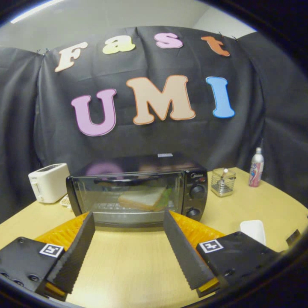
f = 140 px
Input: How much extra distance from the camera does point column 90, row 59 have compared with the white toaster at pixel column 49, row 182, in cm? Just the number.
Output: 20.7
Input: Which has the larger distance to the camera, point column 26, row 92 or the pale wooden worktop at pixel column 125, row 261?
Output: point column 26, row 92
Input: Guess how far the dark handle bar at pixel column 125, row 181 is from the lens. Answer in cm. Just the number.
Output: 27.3
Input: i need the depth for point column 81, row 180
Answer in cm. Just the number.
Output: 26.3
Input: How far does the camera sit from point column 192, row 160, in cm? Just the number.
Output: 37.1
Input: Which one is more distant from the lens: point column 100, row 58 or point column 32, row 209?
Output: point column 100, row 58
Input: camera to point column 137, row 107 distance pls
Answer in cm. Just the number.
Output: 72.0
